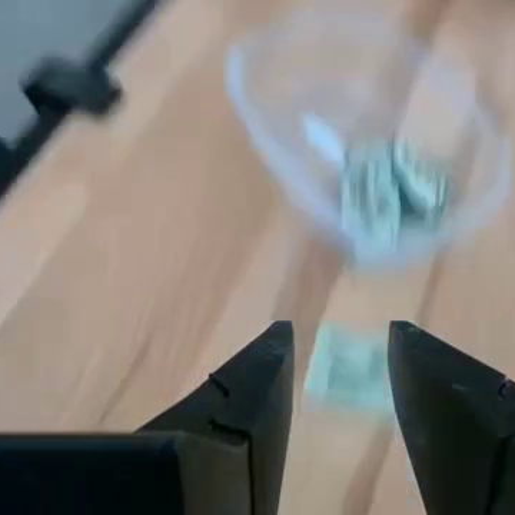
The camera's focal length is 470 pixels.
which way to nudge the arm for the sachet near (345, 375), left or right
right
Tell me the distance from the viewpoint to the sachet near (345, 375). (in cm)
20.8
